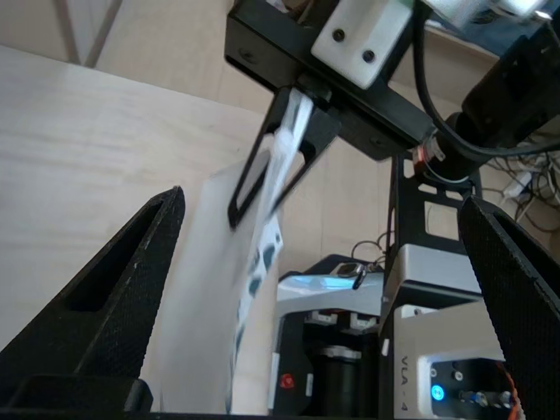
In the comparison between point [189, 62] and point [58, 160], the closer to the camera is point [58, 160].
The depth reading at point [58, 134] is 28 cm.
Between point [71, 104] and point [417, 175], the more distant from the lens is point [417, 175].
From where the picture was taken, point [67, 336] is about 7 cm away.
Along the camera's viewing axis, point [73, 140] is 29 cm out.
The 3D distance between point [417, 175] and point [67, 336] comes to 57 cm.
